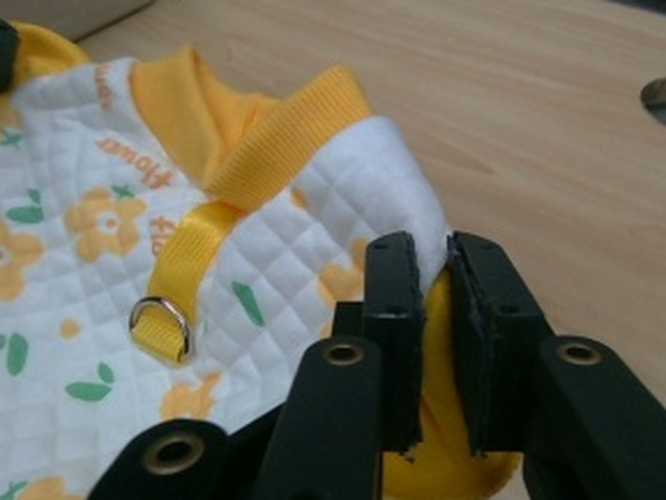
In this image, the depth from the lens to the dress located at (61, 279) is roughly 182 mm.
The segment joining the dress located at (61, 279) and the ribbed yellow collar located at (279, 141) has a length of 96 mm.
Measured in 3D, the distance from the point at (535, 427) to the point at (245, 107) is 143 mm.
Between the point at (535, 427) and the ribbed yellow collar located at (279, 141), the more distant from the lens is the ribbed yellow collar located at (279, 141).
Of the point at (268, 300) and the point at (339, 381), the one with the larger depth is the point at (268, 300).
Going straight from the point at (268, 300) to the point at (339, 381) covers 74 mm.
